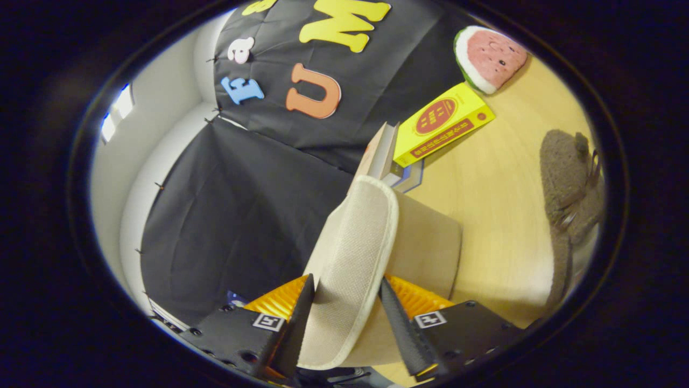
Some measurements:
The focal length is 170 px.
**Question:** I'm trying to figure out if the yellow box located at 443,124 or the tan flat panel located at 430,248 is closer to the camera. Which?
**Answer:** tan flat panel

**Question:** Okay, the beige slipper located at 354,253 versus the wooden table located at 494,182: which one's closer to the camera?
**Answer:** beige slipper

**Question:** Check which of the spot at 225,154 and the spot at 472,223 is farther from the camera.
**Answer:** spot at 225,154

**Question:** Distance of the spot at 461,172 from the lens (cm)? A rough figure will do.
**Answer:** 27

